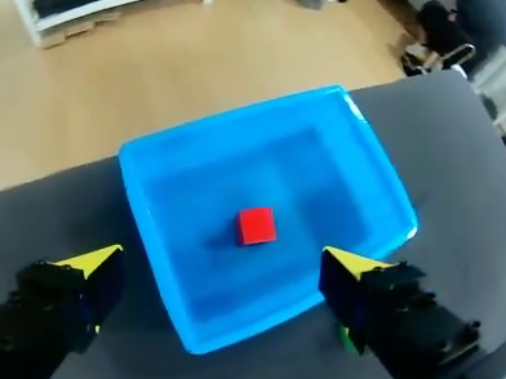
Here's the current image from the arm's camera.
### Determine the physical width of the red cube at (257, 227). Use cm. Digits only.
3.2

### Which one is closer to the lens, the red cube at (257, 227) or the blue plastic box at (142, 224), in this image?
blue plastic box

